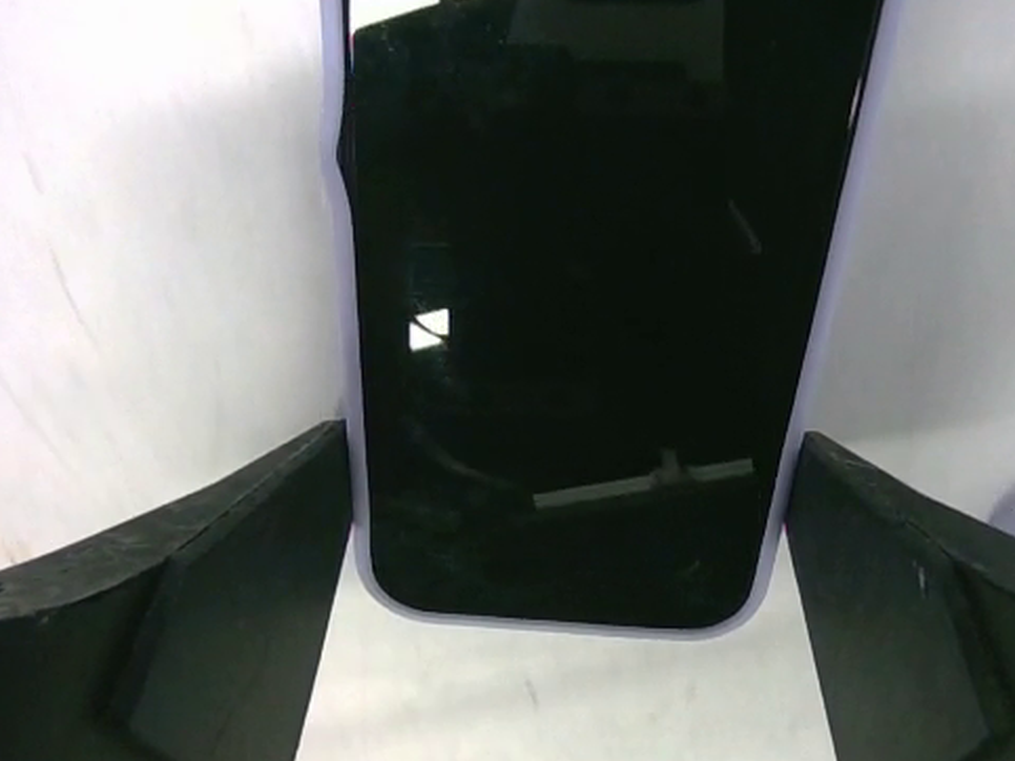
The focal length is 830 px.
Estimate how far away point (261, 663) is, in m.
0.105
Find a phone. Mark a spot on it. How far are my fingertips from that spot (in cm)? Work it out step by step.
Where the fingertips would meet: at (569, 444), depth ≈ 14.9 cm
Phone: at (597, 43), depth ≈ 10.4 cm
Ahead = object depth - fingertip depth = 10.4 - 14.9 = -4.5 cm
Right of the fingertips ≈ 0.4 cm
Down from the fingertips ≈ -5.6 cm
Straight-line distance = √(ahead² + right² + down²) = √((-4.5)² + 0.4² + (-5.6)²) = 7.2 cm
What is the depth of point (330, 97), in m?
0.110
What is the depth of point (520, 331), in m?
0.120
